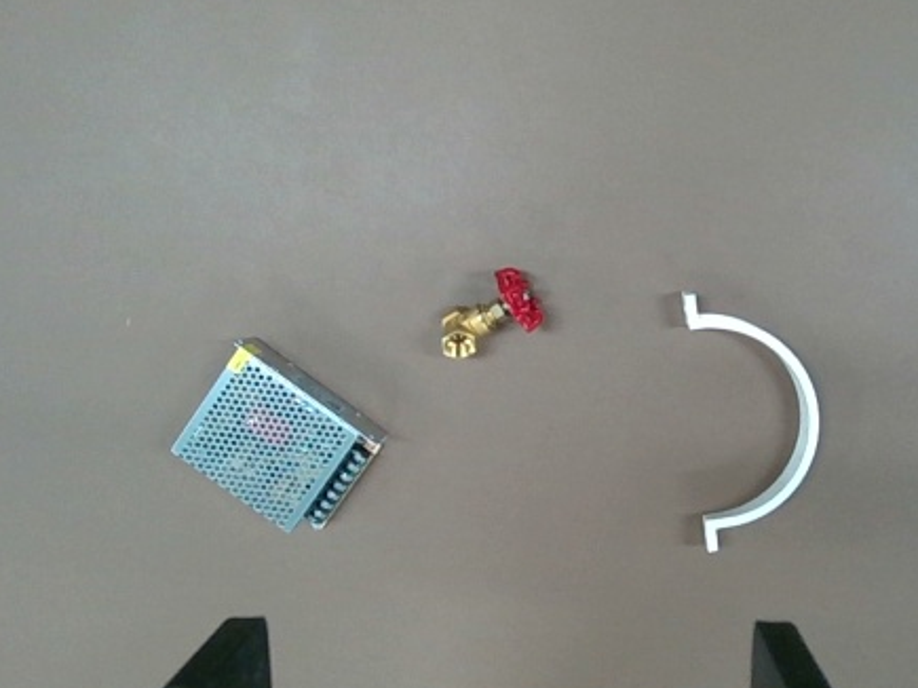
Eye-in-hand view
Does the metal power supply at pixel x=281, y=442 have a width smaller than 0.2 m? yes
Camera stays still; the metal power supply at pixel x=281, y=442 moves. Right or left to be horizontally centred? right
